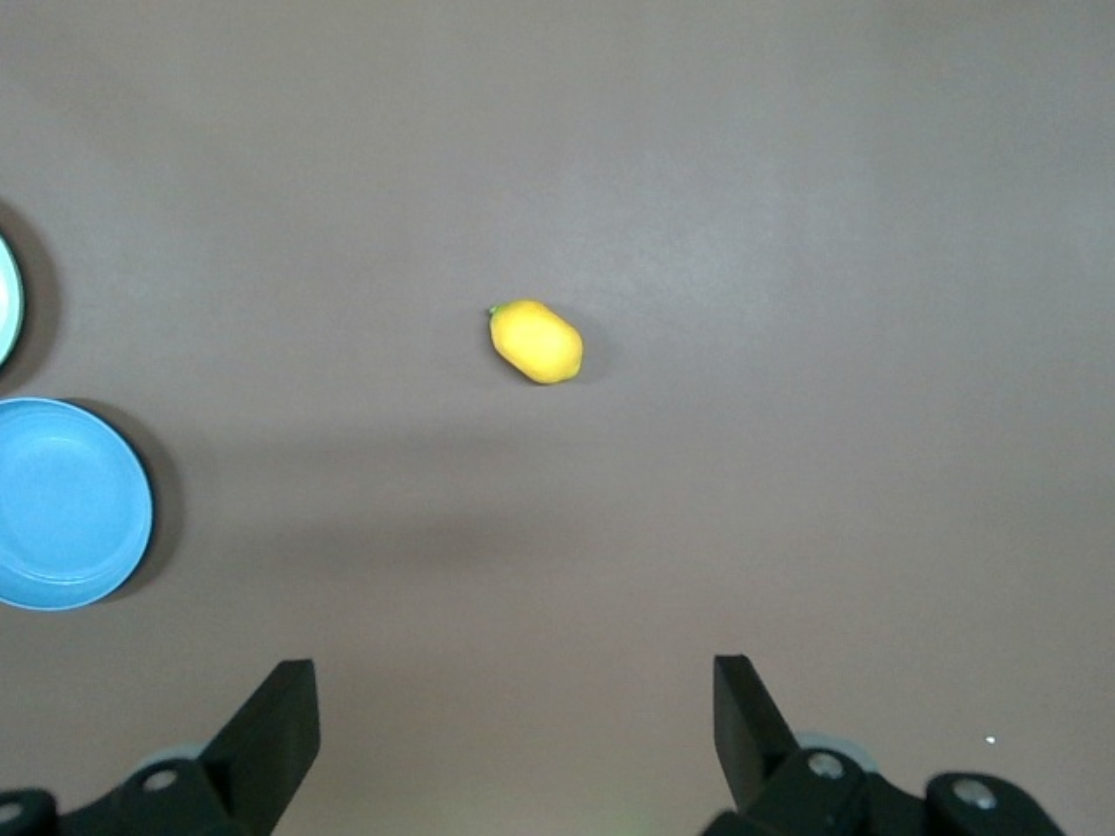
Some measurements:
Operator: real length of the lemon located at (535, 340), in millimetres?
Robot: About 93 millimetres.
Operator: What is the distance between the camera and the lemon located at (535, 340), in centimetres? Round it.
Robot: About 57 centimetres.
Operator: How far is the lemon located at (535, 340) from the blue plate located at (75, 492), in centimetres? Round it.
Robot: About 46 centimetres.
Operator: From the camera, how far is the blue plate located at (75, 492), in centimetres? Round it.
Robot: About 62 centimetres.
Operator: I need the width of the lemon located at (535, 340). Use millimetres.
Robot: About 57 millimetres.
